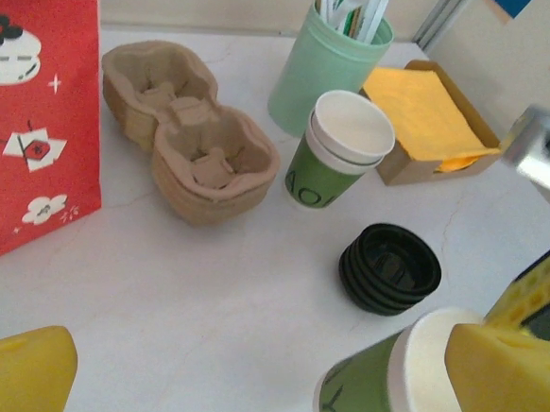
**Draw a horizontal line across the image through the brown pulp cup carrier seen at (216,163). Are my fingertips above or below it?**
The fingertips appear below the brown pulp cup carrier seen at (216,163) in the image.

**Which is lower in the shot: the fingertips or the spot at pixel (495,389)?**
In the shot, the spot at pixel (495,389) appears lower than the fingertips.

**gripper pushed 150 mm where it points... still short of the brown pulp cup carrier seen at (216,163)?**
Yes

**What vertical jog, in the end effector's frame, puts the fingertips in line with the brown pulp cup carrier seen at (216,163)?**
Move 56 mm down.

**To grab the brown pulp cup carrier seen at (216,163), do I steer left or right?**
Left, no doubt.

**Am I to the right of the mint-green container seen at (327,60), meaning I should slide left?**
No

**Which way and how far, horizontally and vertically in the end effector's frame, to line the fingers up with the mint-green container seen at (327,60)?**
It's 80 mm right and 38 mm up in the gripper's frame.

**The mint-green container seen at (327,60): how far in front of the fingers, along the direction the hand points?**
Looks like 387 mm.

